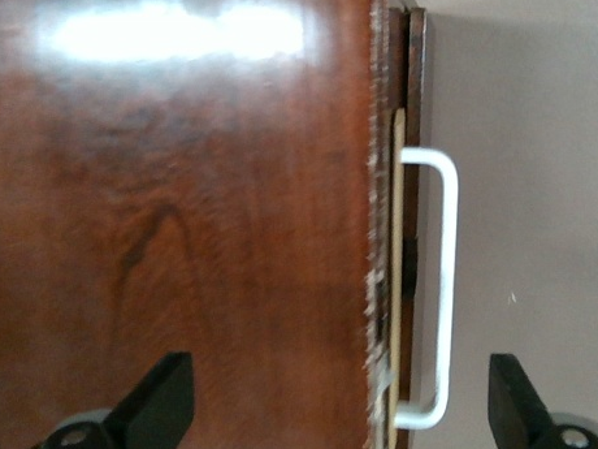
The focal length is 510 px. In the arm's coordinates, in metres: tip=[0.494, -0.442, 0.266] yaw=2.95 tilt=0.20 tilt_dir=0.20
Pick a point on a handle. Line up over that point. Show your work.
Handle: pixel (412, 417)
Spot straight below the gripper: (378, 298)
Error right in the picture: about 0.010 m
Error up in the picture: about -0.094 m
Picture right, in the arm's axes = (cos(yaw), sin(yaw)) = (cos(2.95), sin(2.95)) = (-0.982, 0.190)
Picture up, in the arm's axes = (-sin(yaw), cos(yaw)) = (-0.190, -0.982)
Move = error right * picture right + error up * picture up = 0.010 * (-0.982, 0.190) + (-0.094) * (-0.190, -0.982) = (0.008, 0.094) m
Goal = tip + move = (0.494, -0.442) + (0.008, 0.094) = (0.502, -0.348) m
Distance to move = sqrt(0.008^2 + 0.094^2) = 0.094 m
Already lined up (within 0.02 m)? 0.094 >= 0.02, so no
